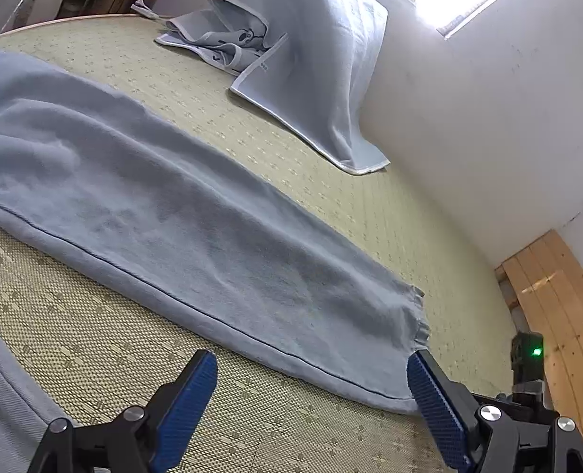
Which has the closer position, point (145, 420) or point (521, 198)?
point (145, 420)

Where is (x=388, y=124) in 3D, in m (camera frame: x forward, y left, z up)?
(1.091, -0.387, 0.470)

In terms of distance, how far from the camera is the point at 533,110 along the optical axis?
2.779ft

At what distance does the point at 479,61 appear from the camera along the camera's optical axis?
846mm

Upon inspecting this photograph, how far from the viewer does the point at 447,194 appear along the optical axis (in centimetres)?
115.8

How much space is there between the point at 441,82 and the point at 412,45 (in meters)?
0.191

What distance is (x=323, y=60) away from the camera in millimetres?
669

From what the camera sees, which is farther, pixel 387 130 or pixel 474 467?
pixel 387 130

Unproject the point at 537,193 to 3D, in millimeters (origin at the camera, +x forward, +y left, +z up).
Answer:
(999, -1136, 249)

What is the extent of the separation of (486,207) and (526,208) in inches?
8.95

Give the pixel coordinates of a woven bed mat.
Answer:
(268, 450)

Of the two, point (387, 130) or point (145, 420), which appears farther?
point (387, 130)

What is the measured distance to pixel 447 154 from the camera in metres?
1.078

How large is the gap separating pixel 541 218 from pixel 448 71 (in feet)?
2.725

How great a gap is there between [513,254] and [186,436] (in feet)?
5.336

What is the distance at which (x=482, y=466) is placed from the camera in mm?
39

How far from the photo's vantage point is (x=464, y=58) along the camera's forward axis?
0.862 meters

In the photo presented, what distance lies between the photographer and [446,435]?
63mm
